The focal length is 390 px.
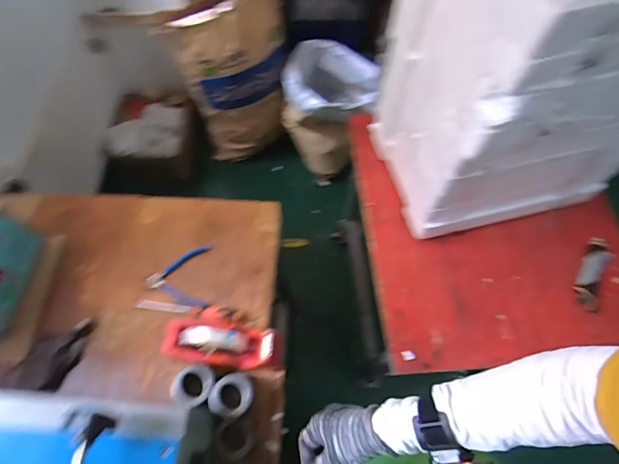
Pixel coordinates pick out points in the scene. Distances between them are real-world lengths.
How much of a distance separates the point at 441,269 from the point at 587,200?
317 millimetres

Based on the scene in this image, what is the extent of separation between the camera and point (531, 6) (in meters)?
0.386

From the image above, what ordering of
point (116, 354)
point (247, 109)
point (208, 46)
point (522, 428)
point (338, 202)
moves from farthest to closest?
1. point (338, 202)
2. point (247, 109)
3. point (208, 46)
4. point (116, 354)
5. point (522, 428)

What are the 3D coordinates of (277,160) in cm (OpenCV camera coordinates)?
(-13.8, -30.7, 167.9)

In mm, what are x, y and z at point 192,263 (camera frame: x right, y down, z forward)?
(-250, 68, 828)

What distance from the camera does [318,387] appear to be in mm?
1442

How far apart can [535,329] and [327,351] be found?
852 mm

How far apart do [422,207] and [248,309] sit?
39.6 centimetres

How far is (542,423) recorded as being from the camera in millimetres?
341

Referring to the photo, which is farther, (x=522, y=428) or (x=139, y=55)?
(x=139, y=55)

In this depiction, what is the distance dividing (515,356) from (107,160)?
4.828ft

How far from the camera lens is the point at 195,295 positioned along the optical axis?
79.5 cm

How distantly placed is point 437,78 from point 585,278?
0.506 m

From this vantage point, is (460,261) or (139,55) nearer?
(460,261)

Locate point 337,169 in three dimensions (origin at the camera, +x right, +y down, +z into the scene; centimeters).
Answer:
(11.3, -25.7, 160.1)

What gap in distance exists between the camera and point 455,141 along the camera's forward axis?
0.564 m

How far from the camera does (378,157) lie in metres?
0.881

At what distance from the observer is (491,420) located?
0.367m

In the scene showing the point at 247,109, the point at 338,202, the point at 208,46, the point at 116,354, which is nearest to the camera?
the point at 116,354

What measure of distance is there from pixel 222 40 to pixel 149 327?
914mm

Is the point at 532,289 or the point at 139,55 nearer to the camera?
the point at 532,289

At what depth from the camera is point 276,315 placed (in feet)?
4.497

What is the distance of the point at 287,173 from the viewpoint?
1.704 m
